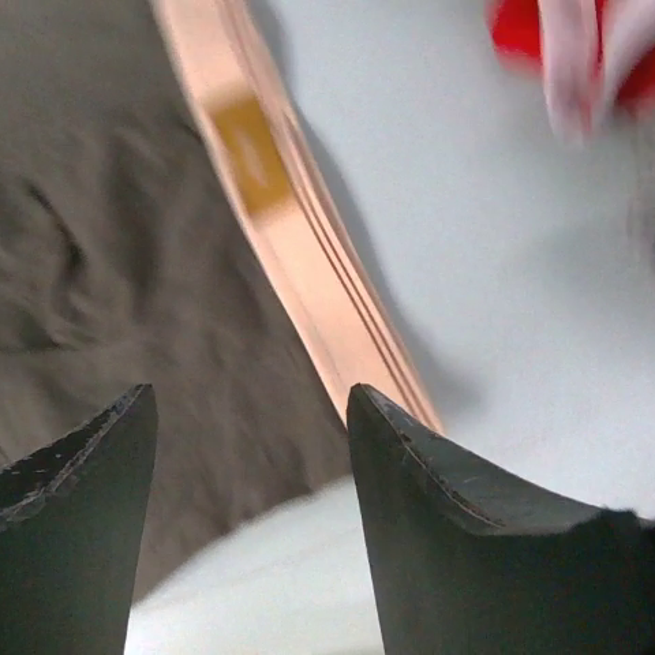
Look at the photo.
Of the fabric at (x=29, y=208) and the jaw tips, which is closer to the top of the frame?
the fabric at (x=29, y=208)
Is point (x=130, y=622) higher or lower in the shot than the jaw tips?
lower
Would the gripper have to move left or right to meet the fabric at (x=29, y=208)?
left
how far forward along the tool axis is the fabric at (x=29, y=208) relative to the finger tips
14.5 cm
